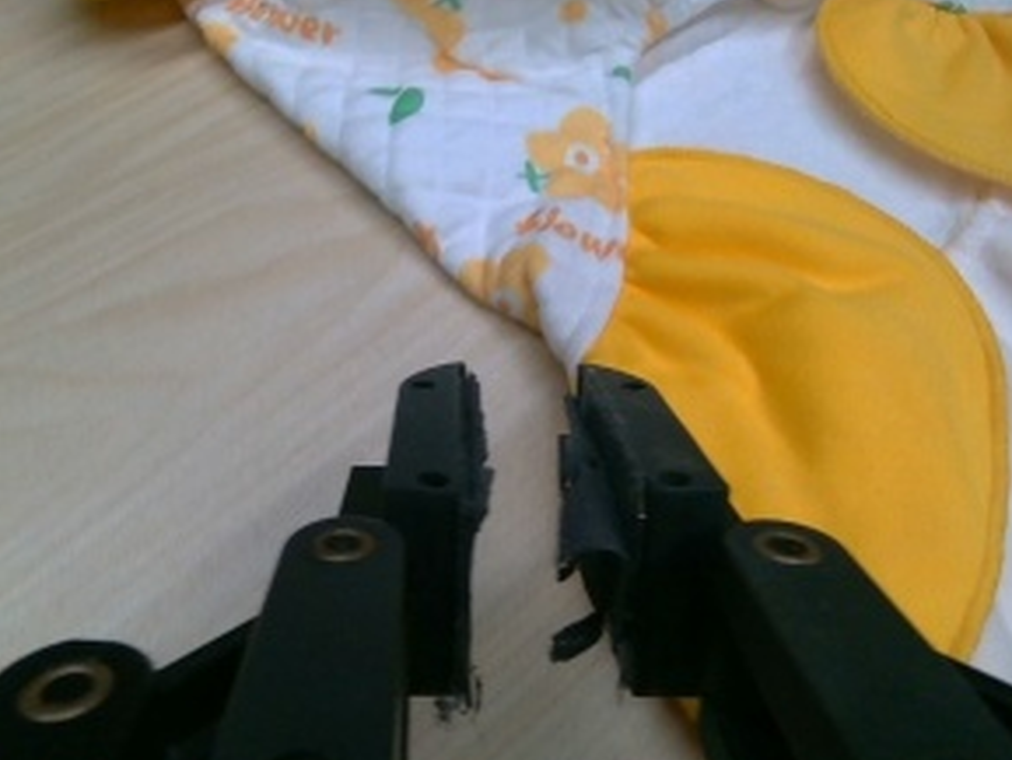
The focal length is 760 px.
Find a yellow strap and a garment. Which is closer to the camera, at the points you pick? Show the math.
Yellow strap: at (800, 330), depth ≈ 14.6 cm
Garment: at (817, 190), depth ≈ 17.2 cm
Compare the depths: 14.6 < 17.2
Answer: yellow strap
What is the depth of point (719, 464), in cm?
13.6
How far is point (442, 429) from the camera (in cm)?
9.1
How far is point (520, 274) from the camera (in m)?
0.154
